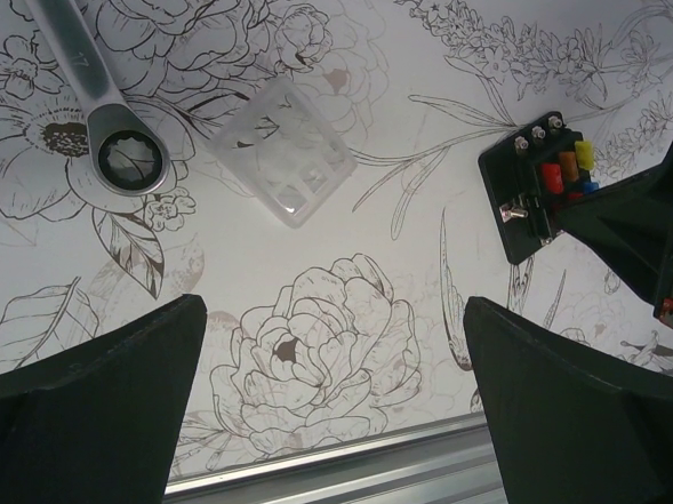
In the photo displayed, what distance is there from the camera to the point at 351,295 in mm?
273

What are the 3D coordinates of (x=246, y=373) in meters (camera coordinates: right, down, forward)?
(-0.052, 0.070, 0.258)

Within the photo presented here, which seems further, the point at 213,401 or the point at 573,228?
the point at 573,228

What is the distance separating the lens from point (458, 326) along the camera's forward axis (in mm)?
313

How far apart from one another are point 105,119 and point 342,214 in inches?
5.00

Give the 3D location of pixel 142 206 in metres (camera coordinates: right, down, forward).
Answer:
(-0.093, -0.022, 0.214)

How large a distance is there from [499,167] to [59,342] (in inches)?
10.54

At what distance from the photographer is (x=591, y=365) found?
0.280 ft

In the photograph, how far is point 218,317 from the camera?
0.243 m

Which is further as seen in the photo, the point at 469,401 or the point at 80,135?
the point at 469,401

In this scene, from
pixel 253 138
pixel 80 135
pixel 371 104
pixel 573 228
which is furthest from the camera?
pixel 573 228

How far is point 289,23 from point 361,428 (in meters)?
0.249

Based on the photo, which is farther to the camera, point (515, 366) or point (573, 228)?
point (573, 228)

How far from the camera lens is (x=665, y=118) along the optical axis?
0.347 metres

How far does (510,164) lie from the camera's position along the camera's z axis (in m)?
0.288

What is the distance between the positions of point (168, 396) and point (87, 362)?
3.6 cm

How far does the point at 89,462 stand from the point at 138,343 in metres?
0.027

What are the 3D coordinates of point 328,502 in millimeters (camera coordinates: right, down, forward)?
(-5, 172, 306)

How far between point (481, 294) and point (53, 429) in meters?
0.284

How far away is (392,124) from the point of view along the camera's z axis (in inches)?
10.05

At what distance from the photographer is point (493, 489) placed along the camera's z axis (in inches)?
14.63

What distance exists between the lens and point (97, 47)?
19.1cm

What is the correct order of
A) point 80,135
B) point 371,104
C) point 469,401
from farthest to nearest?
point 469,401 → point 371,104 → point 80,135
